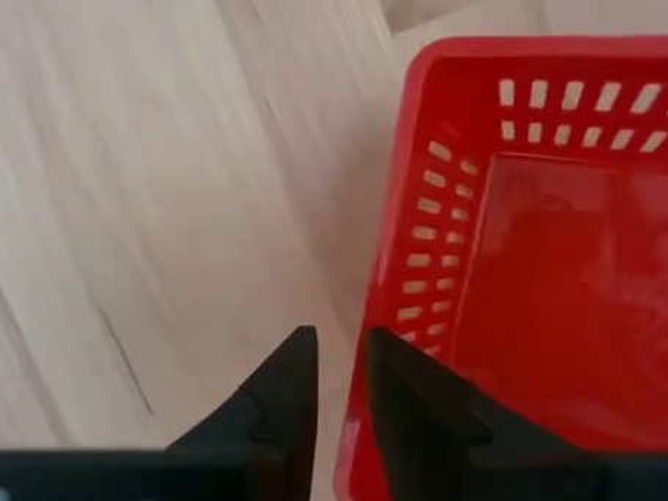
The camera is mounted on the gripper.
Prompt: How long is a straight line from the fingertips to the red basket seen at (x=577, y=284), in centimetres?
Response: 8.3 cm.

